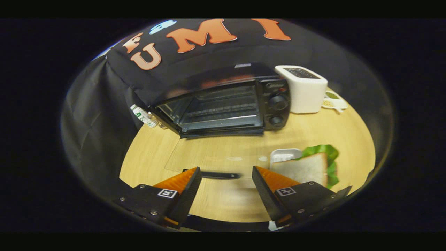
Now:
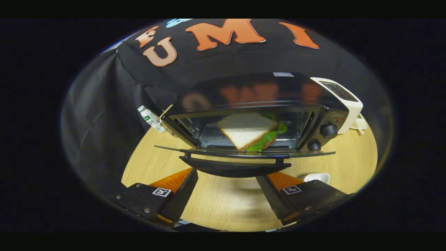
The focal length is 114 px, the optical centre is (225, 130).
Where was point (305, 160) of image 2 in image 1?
[276, 137]
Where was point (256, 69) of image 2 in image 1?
[231, 64]
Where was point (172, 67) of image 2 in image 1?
[158, 70]
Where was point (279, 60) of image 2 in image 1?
[250, 54]
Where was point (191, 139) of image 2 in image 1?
[173, 125]
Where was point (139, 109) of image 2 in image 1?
[131, 108]
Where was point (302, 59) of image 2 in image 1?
[272, 51]
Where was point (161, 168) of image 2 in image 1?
[152, 157]
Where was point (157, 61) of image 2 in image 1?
[144, 65]
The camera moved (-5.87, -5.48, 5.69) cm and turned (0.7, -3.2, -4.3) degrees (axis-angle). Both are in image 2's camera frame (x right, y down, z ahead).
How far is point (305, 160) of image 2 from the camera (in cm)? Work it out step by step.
Match in image 1: (276, 137)
Lens distortion: too large to triangulate
Depth: about 24.7 cm
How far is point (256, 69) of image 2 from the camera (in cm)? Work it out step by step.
Match in image 1: (231, 64)
Lens distortion: too large to triangulate
Depth: about 43.6 cm
